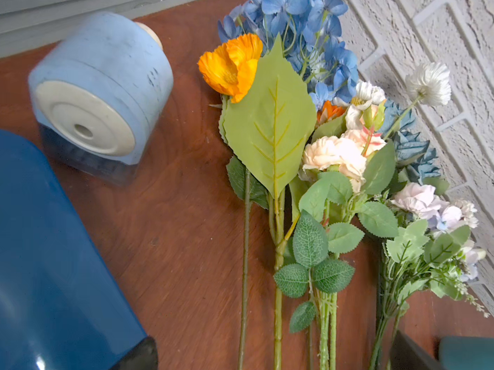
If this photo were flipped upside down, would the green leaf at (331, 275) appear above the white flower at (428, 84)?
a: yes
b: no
a
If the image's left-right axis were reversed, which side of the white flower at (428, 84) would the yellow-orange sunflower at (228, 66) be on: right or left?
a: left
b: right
b
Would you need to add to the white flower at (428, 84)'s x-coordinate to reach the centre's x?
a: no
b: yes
a
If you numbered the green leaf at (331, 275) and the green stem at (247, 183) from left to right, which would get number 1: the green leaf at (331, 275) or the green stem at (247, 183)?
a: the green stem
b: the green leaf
a
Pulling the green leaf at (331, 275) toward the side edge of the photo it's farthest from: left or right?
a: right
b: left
b
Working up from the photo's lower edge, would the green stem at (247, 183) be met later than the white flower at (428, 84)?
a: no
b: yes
a
